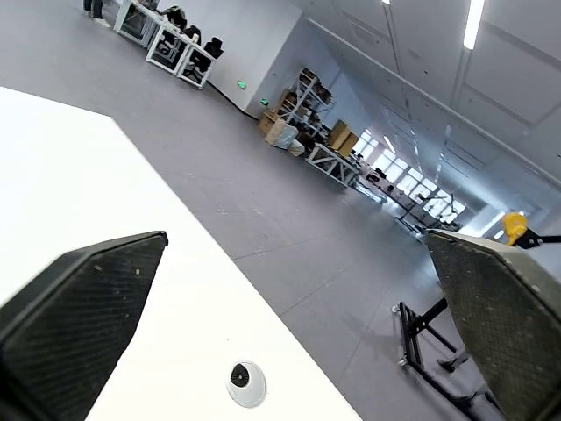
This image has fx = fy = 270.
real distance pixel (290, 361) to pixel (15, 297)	15.7 inches
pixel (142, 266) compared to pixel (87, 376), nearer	Pixel (87, 376)
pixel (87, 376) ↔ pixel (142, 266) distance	1.2 inches
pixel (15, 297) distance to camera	2.1 inches
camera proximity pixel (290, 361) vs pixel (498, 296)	Pixel (498, 296)
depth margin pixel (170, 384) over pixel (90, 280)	8.5 inches
